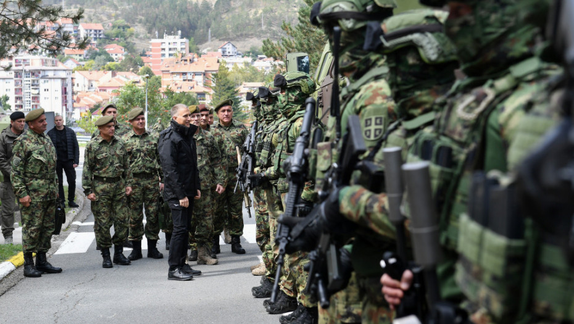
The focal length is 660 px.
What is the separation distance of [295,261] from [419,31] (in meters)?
3.41

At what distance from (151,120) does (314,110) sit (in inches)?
2613

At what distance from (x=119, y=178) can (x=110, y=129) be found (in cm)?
67

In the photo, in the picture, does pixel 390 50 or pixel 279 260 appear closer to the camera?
pixel 390 50

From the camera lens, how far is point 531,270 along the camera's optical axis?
1.70 meters

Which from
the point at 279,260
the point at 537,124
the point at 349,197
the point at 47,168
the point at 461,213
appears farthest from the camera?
the point at 47,168

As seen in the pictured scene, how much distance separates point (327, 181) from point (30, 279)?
5841mm

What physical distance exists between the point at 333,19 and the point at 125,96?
57688 millimetres

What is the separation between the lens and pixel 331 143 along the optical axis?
11.5 ft

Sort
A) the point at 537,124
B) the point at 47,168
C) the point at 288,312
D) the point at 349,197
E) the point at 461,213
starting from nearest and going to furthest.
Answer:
1. the point at 537,124
2. the point at 461,213
3. the point at 349,197
4. the point at 288,312
5. the point at 47,168

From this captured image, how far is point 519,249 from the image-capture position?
170cm

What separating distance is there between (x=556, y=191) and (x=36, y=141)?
7675 millimetres

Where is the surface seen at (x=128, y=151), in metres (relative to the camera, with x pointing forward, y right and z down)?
(9.49, -2.29, -0.15)

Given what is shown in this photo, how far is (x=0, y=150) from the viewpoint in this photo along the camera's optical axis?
10.1 metres

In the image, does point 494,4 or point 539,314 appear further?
point 494,4

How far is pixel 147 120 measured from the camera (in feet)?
216

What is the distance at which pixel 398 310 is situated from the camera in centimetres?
251

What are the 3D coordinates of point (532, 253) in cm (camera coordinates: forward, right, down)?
(169, 63, 24)

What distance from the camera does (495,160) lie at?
1.93 m

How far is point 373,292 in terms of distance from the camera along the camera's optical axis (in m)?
3.18

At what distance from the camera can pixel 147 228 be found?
945 centimetres

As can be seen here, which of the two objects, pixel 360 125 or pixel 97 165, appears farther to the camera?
pixel 97 165

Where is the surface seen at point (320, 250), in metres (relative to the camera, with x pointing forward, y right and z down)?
(3.21, 0.16, 0.43)
